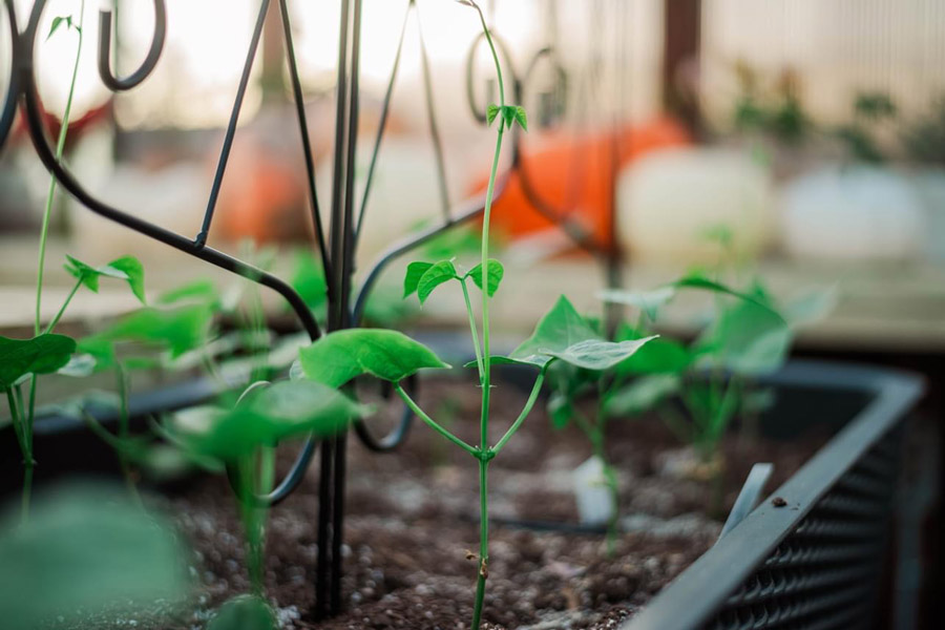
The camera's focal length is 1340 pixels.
Tell me the distance from the viewpoint to the white pumpkin at column 693, row 204. In camera coordinates, the white pumpkin at column 693, row 204 has a depth of 1.81 metres.
What's the camera depth reading for the pair of leaves at column 266, row 420? The pair of leaves at column 266, row 420 is at a depth of 0.57 metres.
Would you say the young plant stem at column 42, row 265 sits under 0.47 metres away from the camera? Yes or no? No.
For this image, is the camera closer to point column 802, row 418 or not, when compared with the thin green stem at column 473, row 329? Yes or no? No.
Find the depth of point column 786, row 401. Relative to the camera, point column 786, row 401 sits at a depth of 1.42 metres.
